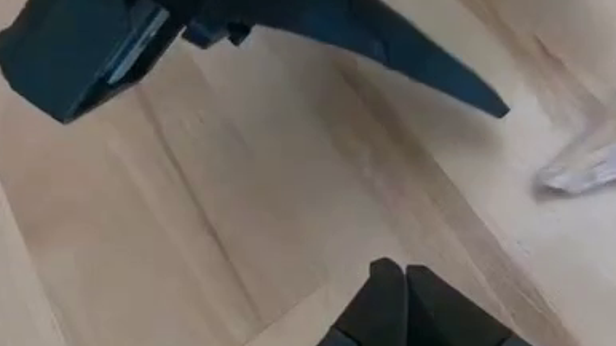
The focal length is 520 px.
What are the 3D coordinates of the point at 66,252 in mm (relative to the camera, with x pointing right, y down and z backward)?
(-88, 29, -198)

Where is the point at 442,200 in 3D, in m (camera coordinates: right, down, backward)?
(0.040, 0.008, -0.150)

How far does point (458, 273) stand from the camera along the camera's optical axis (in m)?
0.143

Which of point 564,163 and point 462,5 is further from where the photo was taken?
point 462,5

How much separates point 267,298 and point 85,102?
0.265ft

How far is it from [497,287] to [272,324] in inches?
2.72

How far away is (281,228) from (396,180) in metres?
0.040

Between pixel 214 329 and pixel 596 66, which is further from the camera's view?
pixel 214 329

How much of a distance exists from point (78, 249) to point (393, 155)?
0.393 feet

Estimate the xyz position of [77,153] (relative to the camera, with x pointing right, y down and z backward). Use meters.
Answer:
(-0.087, -0.007, -0.208)

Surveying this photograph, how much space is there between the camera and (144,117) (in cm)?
20.0

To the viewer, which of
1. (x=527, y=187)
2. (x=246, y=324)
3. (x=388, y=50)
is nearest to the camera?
(x=388, y=50)

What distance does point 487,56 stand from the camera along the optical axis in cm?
15.7

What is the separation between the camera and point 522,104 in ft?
0.488

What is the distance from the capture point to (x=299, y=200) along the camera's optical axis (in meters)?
0.168

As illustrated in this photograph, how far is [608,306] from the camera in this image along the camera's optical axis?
0.416ft

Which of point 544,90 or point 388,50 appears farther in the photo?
point 544,90

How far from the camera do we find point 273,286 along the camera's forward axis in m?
0.164

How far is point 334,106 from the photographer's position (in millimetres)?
172

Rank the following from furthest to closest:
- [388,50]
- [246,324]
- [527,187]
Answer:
[246,324]
[527,187]
[388,50]

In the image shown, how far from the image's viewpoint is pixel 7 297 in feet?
0.664

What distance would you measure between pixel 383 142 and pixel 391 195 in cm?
1.7

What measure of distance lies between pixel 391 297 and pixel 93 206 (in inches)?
5.78
